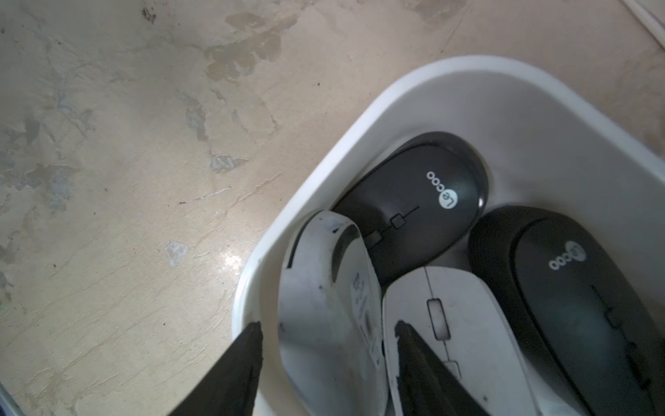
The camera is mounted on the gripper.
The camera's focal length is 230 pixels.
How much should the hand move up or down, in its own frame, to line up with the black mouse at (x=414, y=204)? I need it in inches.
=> 1.3 in up.
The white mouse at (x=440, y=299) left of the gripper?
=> No.
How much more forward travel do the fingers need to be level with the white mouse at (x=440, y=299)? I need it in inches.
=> 1.0 in.
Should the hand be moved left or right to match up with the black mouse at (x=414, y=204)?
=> Right.
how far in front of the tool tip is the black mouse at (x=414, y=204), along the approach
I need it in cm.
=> 5.1 cm.
